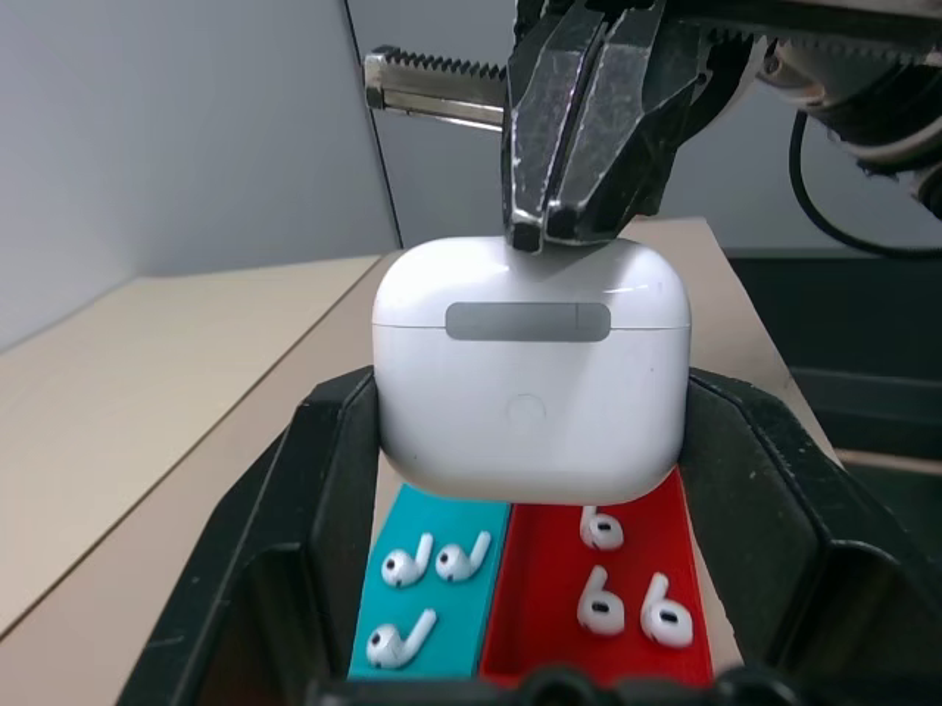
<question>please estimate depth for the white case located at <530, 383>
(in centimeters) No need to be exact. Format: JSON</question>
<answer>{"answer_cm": 9}</answer>
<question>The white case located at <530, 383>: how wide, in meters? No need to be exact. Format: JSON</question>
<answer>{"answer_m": 0.05}</answer>
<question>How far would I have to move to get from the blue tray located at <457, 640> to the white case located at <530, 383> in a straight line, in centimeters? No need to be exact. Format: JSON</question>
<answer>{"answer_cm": 17}</answer>
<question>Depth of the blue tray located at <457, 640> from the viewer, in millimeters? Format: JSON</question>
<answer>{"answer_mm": 219}</answer>
